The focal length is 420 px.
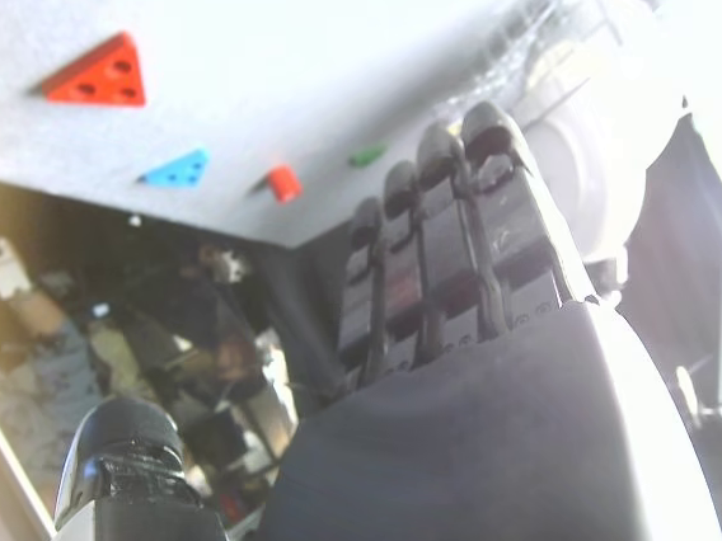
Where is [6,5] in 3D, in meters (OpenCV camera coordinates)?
(-0.142, -0.106, 0.181)

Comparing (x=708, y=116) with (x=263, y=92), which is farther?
(x=708, y=116)

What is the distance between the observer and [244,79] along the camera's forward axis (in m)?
0.31

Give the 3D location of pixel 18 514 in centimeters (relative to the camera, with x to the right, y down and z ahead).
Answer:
(-32.3, 23.1, 39.5)

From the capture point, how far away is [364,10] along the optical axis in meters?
0.30

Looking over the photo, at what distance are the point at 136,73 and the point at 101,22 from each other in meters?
0.03

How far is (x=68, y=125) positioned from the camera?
26.4cm

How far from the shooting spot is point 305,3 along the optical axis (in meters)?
0.27

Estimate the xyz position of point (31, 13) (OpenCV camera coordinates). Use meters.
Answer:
(-0.138, -0.108, 0.190)

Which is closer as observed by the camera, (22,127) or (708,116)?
(22,127)

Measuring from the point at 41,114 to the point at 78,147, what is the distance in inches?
1.69

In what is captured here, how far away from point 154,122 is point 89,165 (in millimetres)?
57

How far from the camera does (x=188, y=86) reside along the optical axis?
0.942 ft

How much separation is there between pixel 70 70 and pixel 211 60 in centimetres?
7.8

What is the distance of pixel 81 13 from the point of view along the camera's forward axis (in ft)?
0.67

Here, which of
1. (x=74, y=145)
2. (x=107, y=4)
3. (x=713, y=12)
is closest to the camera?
(x=107, y=4)

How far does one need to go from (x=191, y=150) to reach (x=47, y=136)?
11.2cm

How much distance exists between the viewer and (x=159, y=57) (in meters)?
0.25

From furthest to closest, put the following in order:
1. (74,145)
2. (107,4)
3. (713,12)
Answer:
(713,12) > (74,145) > (107,4)

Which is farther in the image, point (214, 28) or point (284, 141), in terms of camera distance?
point (284, 141)

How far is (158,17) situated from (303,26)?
0.303 feet

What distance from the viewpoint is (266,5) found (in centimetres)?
25.2

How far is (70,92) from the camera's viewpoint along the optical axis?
0.756ft
